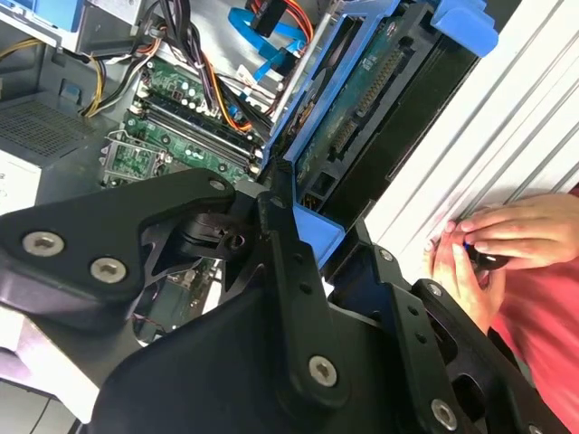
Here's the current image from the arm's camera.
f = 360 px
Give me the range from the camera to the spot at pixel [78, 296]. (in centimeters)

About 6 cm

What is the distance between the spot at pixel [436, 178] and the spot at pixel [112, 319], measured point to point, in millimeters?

About 463 mm

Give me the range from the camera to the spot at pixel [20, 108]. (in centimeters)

About 36 cm

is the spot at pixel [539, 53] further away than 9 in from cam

Yes

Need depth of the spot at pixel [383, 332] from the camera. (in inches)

About 4 in

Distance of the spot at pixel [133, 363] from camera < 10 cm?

Yes

